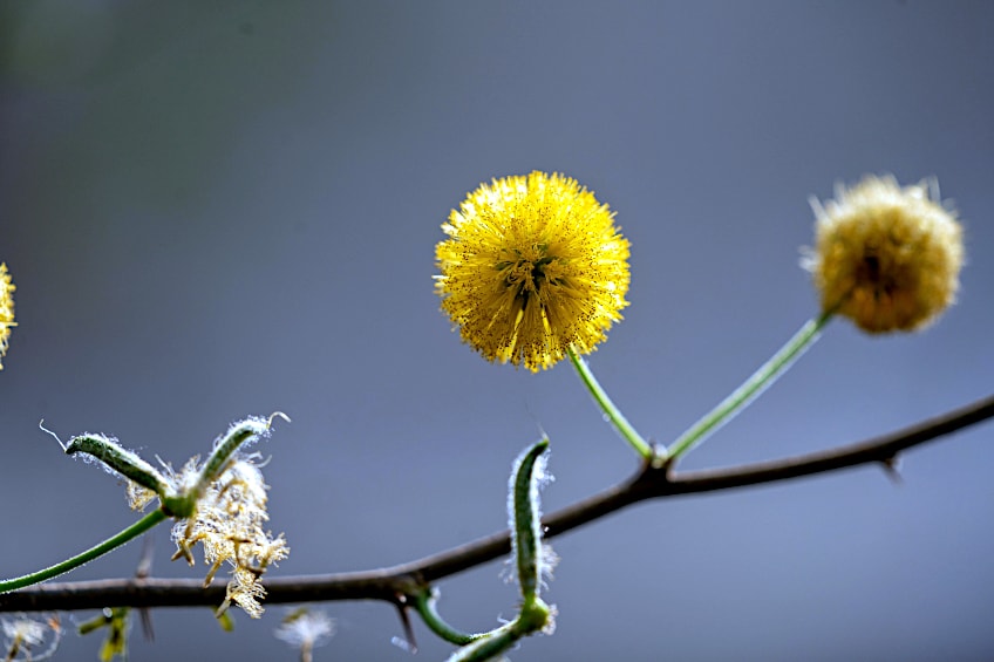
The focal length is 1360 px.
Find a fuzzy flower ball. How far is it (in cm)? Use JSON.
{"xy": [531, 268], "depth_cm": 8.2}
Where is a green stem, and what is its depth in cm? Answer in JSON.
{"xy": [750, 387], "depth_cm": 8.4}
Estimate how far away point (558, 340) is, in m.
0.081
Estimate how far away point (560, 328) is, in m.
0.081
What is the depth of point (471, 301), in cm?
8.3
